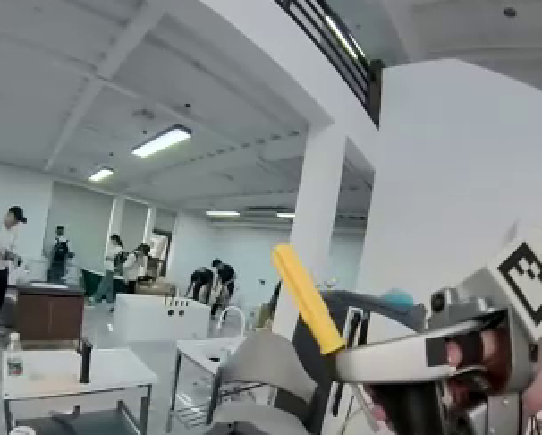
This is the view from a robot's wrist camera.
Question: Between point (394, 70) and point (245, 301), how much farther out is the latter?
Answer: The depth of point (245, 301) exceeds that of point (394, 70) by 2.38 m.

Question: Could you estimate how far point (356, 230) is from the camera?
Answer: From where the picture was taken, point (356, 230) is about 5.21 m away.

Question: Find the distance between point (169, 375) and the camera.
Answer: The camera sees point (169, 375) at a depth of 2.51 m.

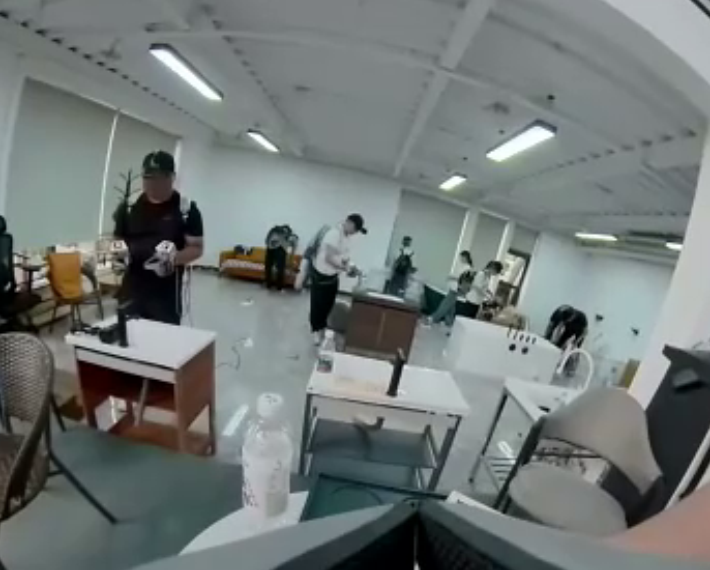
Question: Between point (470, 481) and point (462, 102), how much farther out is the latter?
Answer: The depth of point (462, 102) exceeds that of point (470, 481) by 1.06 m.

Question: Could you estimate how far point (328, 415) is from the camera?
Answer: From where the picture was taken, point (328, 415) is about 1.58 m away.

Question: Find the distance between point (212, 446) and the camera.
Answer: The camera sees point (212, 446) at a depth of 1.66 m.

